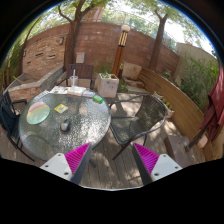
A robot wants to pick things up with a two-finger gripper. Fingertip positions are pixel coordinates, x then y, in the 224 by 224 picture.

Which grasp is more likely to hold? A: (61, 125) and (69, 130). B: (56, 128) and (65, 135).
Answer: A

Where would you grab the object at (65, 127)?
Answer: [[59, 126], [71, 128]]

